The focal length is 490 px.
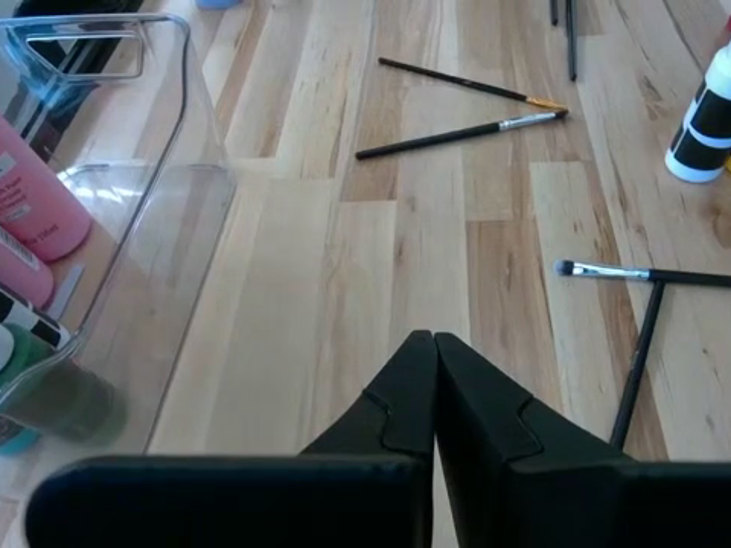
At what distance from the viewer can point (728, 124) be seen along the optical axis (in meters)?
0.26

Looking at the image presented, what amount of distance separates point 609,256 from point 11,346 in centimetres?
29.7

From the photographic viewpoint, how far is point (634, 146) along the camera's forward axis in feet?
1.07

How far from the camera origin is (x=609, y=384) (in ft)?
0.79

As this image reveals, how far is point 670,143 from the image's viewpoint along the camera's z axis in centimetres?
32.2

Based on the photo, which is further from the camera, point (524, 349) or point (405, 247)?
point (405, 247)

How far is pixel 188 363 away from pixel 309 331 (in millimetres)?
70

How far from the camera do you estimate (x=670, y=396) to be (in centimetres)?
23.2

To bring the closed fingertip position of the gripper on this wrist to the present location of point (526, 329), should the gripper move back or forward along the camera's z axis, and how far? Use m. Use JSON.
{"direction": "forward", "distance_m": 0.154}

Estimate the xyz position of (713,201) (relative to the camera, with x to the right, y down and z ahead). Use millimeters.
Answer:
(214, -45, 292)

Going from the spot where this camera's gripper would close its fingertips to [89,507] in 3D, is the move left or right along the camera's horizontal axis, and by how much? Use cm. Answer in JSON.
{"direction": "left", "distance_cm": 3.5}

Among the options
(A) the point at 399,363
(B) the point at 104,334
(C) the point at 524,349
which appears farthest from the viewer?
(C) the point at 524,349

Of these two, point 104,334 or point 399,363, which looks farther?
point 104,334

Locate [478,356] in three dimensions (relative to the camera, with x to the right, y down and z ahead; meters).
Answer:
(0.021, 0.015, 0.090)

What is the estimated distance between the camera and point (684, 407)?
228 millimetres

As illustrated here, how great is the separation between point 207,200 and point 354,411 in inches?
12.15

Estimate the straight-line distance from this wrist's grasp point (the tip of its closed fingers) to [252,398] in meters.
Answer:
0.18

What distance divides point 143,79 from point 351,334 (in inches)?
12.89

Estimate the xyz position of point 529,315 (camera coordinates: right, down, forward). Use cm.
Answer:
(9.0, 2.3, 26.7)

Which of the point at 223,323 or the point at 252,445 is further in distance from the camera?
the point at 223,323

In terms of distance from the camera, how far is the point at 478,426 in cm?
6.7

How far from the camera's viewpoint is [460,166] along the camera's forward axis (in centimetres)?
33.6

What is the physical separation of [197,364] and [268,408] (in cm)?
5.2

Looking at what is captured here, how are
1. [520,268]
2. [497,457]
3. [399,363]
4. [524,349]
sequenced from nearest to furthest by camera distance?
[497,457] → [399,363] → [524,349] → [520,268]

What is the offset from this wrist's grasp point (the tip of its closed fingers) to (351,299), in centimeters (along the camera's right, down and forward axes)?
(-2.3, -0.5, 18.0)

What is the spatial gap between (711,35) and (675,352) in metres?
0.29

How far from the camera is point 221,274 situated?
0.31m
